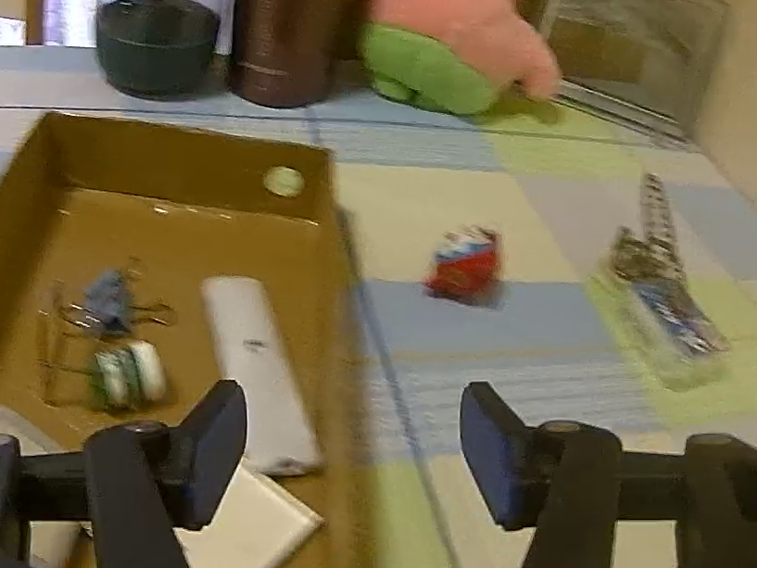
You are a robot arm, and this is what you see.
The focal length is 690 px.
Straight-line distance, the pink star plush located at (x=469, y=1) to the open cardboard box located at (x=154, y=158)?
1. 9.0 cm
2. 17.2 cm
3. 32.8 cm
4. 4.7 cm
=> 3
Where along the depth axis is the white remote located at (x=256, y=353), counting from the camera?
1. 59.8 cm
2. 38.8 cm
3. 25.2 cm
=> 2
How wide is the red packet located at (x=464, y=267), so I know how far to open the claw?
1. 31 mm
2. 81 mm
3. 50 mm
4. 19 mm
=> 3
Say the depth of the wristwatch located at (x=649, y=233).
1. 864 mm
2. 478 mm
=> 2
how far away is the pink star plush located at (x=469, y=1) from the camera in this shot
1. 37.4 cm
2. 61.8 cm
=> 2
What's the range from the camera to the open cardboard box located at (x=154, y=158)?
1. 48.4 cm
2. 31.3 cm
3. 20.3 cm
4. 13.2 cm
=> 1
